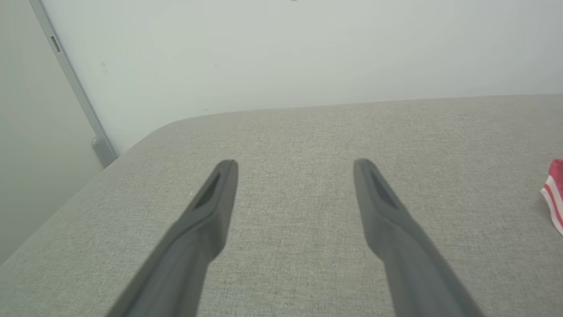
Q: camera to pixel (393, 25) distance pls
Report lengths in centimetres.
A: Maybe 58.6 centimetres.
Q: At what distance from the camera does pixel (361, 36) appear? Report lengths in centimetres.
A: About 61.1 centimetres from the camera.
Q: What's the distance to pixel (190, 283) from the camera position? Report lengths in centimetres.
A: Around 7.3 centimetres.
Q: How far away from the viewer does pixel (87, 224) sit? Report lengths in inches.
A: 13.7 inches.
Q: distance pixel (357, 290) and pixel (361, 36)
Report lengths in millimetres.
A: approx 548 millimetres
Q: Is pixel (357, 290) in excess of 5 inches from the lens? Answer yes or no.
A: yes
